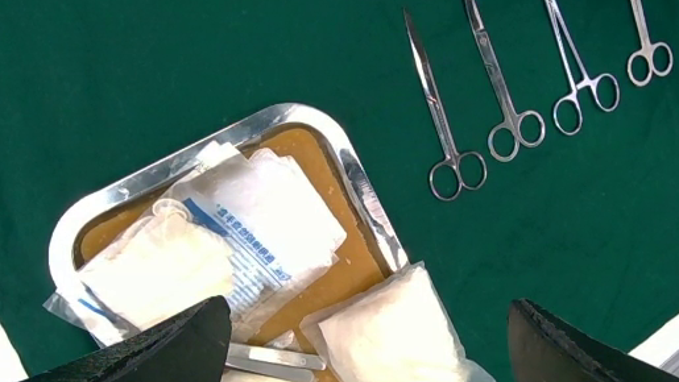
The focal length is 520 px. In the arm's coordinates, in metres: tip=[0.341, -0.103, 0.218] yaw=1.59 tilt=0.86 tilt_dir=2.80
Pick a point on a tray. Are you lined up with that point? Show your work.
Tray: pixel (298, 131)
Where the gripper would land if it went straight down: (269, 250)
Error right in the image ≈ 0.021 m
Error up in the image ≈ 0.075 m
Image right, in the arm's axes = (cos(yaw), sin(yaw)) = (cos(1.59), sin(1.59)) = (-0.019, 1.000)
Image up, in the arm's axes = (-sin(yaw), cos(yaw)) = (-1.000, -0.019)
Move = error right × image right + error up × image up = 0.021 × (-0.019, 1.000) + 0.075 × (-1.000, -0.019) = (-0.075, 0.020) m
Target = tip + move = (0.341, -0.103) + (-0.075, 0.020) = (0.266, -0.083) m
Length of the move = √((-0.075)² + 0.020²) = 0.078 m
Lined up (within 0.02 m)? 0.078 ≥ 0.02, so no
